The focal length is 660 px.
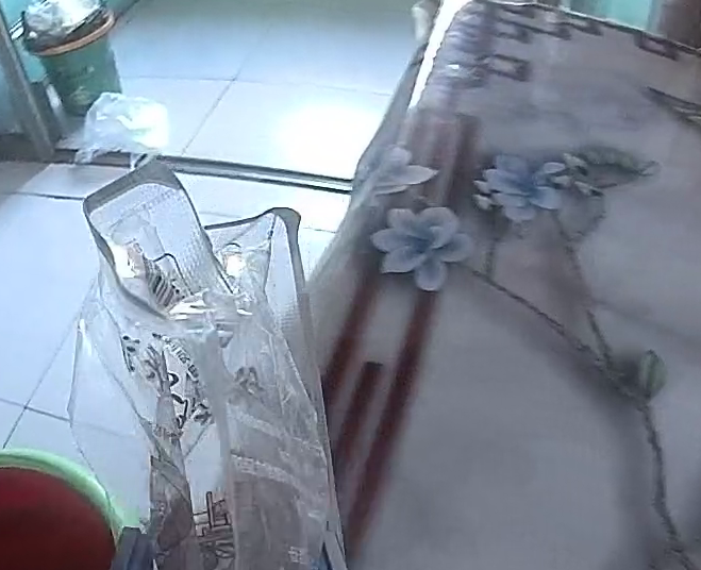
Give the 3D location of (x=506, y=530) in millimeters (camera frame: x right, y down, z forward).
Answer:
(73, 105, 270)

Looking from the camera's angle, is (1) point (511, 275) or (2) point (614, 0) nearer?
(1) point (511, 275)

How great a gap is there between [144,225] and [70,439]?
1.130 meters

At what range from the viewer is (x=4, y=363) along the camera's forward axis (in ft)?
4.008

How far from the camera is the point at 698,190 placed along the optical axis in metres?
0.433

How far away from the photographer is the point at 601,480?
0.941 feet

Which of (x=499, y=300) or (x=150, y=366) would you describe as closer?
(x=150, y=366)

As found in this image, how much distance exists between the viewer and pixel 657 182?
0.435 metres

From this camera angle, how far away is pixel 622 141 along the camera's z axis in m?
0.464

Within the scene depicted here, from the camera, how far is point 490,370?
32.7 centimetres

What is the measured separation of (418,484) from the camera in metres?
0.285

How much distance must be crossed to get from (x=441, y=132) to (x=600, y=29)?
0.912ft

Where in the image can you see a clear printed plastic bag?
(215, 441)

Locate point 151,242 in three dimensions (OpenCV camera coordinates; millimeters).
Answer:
(-38, -9, 121)

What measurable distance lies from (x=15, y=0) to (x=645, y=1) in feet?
5.579

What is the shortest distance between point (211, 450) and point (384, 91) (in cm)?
184.2

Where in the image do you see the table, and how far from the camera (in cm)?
(545,335), 34.2 cm

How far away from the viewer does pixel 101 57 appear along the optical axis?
174.8cm
